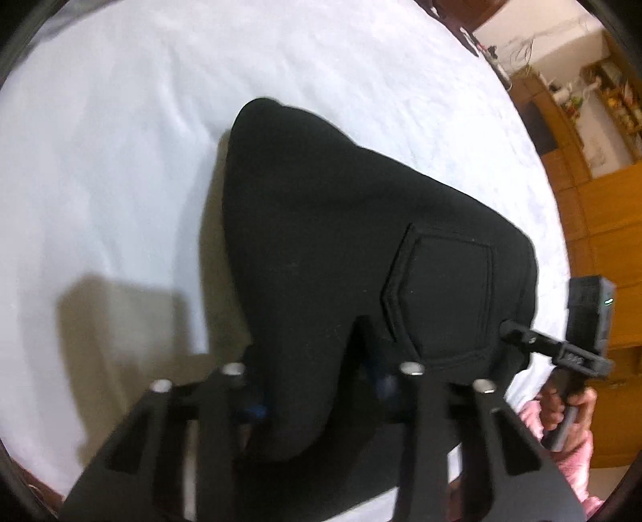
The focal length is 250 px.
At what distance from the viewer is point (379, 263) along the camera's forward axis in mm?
158

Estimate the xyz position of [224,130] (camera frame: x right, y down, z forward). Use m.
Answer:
(-0.081, -0.111, 0.173)

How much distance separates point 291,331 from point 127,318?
0.381ft

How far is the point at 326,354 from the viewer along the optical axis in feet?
0.409

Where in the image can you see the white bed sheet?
[120,141]

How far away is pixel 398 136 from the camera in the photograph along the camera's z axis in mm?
252

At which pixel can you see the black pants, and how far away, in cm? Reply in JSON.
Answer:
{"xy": [341, 225], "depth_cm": 15.4}

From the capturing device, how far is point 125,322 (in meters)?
0.125

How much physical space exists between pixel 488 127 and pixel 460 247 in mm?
411

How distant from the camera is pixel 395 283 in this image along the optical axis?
158 mm

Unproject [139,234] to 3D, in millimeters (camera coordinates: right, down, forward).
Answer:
(-128, -20, 138)

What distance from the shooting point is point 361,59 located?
0.252m

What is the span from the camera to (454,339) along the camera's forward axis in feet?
0.571

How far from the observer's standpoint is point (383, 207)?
167 mm

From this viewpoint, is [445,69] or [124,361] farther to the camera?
[445,69]

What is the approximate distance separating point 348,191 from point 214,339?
0.133 metres

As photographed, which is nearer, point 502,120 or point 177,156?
point 177,156

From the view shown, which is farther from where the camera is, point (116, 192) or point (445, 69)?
point (445, 69)

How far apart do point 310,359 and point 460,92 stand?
55.4cm
